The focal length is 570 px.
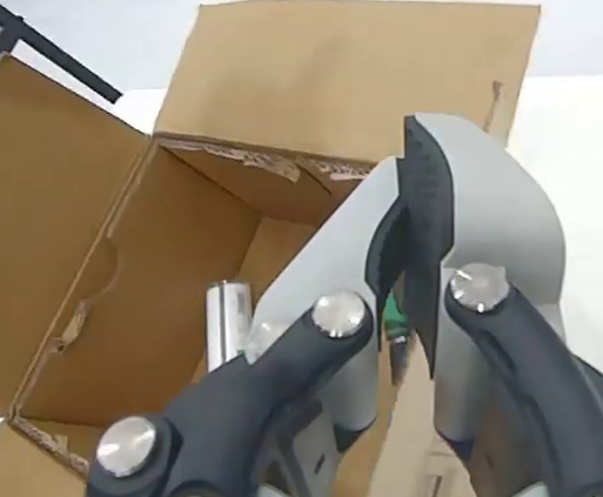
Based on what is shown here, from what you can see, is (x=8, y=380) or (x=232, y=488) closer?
(x=232, y=488)

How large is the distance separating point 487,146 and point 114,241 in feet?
1.400

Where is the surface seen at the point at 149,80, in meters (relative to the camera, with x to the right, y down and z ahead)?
(-0.501, -0.522, 1.944)

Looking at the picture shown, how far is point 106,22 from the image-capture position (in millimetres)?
2268

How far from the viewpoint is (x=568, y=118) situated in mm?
459

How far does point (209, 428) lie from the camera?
7.6 centimetres

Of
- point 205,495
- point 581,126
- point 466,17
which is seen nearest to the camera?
point 205,495

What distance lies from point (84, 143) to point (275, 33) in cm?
16.4

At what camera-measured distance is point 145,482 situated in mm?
74

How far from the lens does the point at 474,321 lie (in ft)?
0.259

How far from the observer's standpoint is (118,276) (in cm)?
49.9

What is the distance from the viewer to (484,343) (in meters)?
0.078

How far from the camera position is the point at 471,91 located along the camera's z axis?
32.4cm

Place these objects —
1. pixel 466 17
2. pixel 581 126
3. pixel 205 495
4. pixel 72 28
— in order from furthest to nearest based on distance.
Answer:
pixel 72 28 → pixel 581 126 → pixel 466 17 → pixel 205 495

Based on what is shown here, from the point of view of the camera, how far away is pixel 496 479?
85mm

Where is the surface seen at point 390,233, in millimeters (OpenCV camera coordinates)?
(15, -1, 103)

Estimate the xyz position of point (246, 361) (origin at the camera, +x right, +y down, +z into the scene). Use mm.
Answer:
(-7, 16, 85)

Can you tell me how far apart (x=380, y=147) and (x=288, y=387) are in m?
0.286

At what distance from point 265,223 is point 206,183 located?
0.082m

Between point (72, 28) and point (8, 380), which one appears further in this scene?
point (72, 28)

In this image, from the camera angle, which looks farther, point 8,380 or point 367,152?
point 8,380

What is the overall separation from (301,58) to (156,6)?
195.8 centimetres

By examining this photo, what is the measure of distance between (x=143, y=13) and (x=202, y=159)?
75.21 inches
